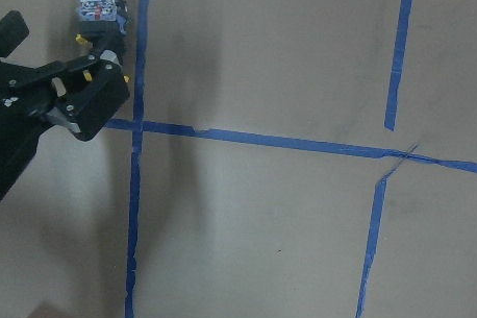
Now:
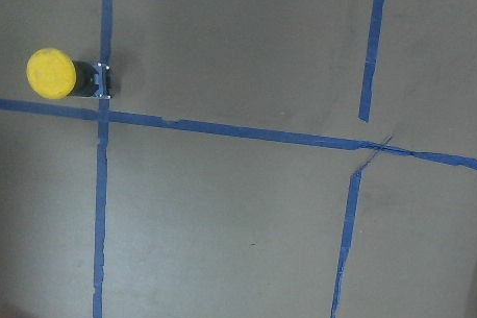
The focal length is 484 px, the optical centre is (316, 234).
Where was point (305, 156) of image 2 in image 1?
[331, 165]
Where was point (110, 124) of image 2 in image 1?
[144, 134]
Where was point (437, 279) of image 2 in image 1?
[462, 287]
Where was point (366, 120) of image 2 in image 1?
[391, 128]
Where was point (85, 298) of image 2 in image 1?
[118, 301]
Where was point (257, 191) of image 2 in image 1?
[284, 198]
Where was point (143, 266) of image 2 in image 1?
[173, 270]
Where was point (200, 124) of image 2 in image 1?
[229, 133]
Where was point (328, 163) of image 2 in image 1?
[354, 171]
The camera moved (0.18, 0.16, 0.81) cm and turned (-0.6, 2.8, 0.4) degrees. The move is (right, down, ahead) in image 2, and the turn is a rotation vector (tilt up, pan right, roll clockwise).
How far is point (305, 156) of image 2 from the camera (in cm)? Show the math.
In image 1: (331, 165)
Lens distortion: small
Corrected for the turn = (331, 165) rotated by (0.6, -2.8, -0.4) degrees = (307, 160)
Shift in y = 160 - 156 = 4 px, too small to triangulate
Depth ≈ 46.3 cm
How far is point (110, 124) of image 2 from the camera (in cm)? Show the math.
In image 1: (144, 134)
Lens distortion: small
Corrected for the turn = (144, 134) rotated by (0.6, -2.8, -0.4) degrees = (116, 128)
Shift in x = 116 - 110 = 6 px, too small to triangulate
Depth ≈ 45.3 cm
